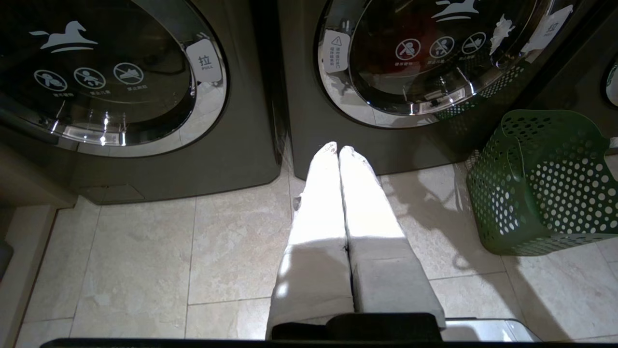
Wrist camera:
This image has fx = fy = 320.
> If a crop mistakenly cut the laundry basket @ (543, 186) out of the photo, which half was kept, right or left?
left
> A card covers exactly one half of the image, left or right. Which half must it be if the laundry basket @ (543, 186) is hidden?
right
